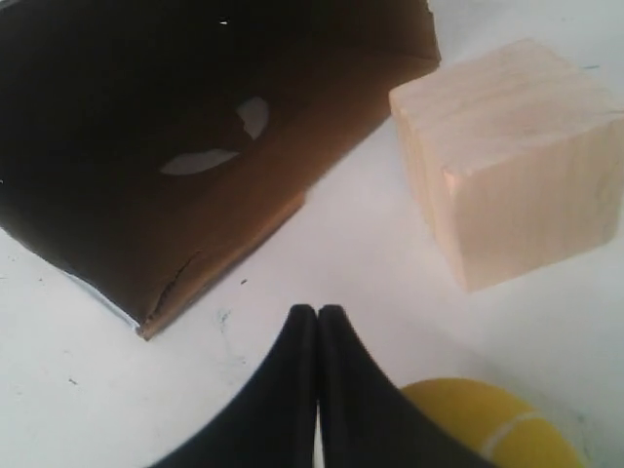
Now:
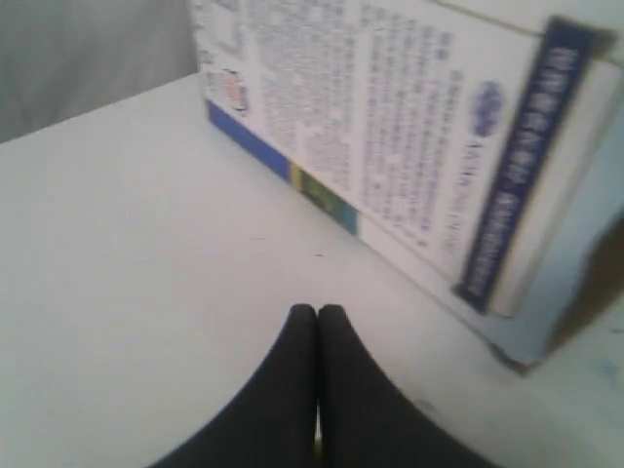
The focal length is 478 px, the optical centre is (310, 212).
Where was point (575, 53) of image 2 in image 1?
out of view
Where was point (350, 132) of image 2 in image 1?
out of view
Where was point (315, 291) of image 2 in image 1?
[27, 310]
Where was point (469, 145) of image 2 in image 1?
out of view
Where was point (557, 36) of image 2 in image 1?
out of view
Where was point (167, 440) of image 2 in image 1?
out of view
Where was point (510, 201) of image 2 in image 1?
out of view
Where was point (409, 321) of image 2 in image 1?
[85, 316]
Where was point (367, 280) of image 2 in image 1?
[69, 291]
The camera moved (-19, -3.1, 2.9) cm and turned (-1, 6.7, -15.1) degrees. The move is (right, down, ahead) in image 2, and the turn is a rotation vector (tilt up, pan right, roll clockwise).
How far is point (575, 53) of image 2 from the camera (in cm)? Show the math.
In image 1: out of view, so can't triangulate
Estimated depth ≈ 10.1 cm
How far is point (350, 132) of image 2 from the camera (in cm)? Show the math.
In image 1: out of view, so can't triangulate
Estimated depth ≈ 17.8 cm
